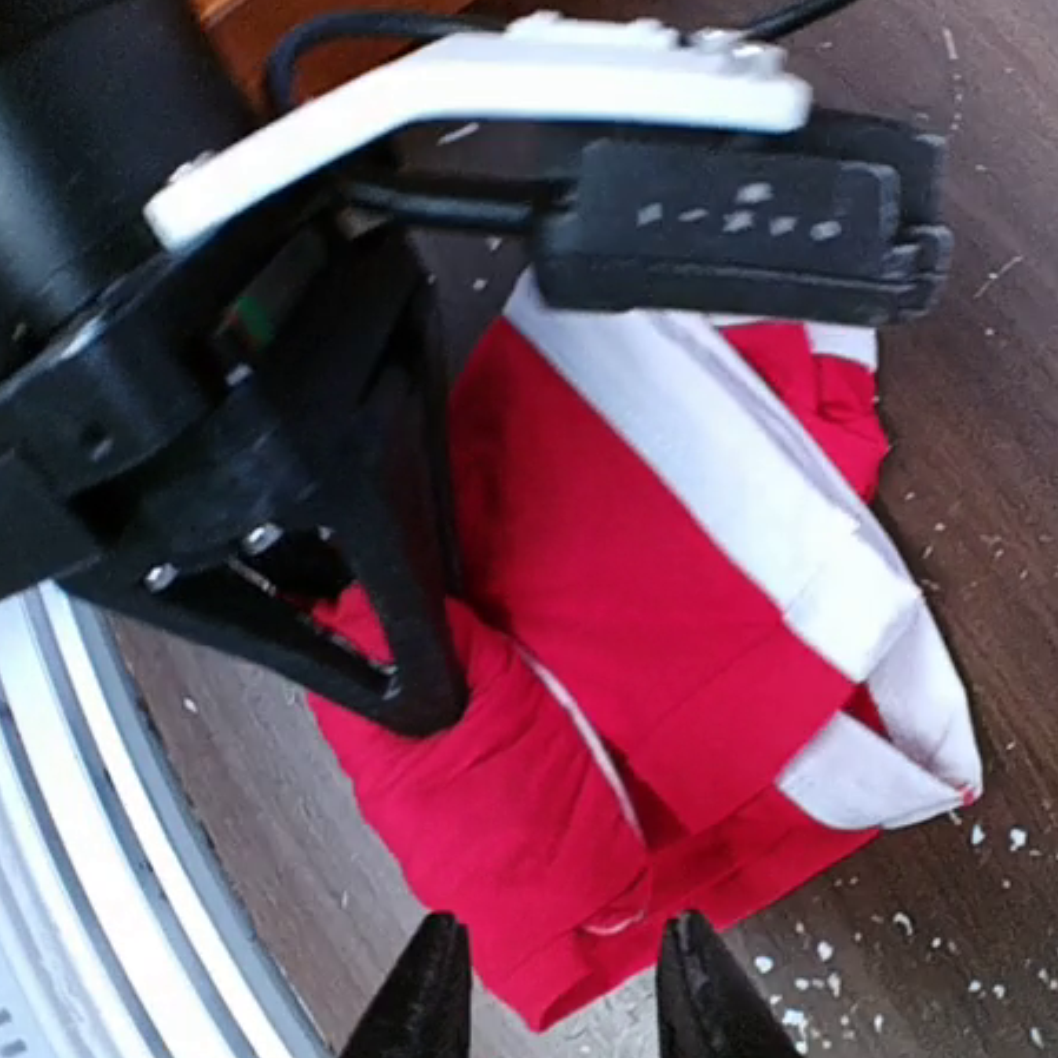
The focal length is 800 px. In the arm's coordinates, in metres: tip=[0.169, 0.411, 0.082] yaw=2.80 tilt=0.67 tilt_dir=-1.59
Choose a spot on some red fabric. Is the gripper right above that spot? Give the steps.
Red fabric: at (594, 571)
Going straight down, the gripper lands at: (620, 878)
Offset right in the image ≈ -0.004 m
Offset up in the image ≈ 0.057 m
Image right, in the arm's axes = (cos(yaw), sin(yaw)) = (cos(2.80), sin(2.80)) = (-0.942, 0.335)
Image up, in the arm's axes = (-sin(yaw), cos(yaw)) = (-0.335, -0.942)
Move = offset right * image right + offset up * image up = -0.004 * (-0.942, 0.335) + 0.057 * (-0.335, -0.942) = (-0.015, -0.055) m
New position = tip + move = (0.169, 0.411) + (-0.015, -0.055) = (0.154, 0.356) m
Distance to move = sqrt((-0.015)^2 + (-0.055)^2) = 0.057 m
Lined up (within 0.02 m)? 0.057 >= 0.02, so no
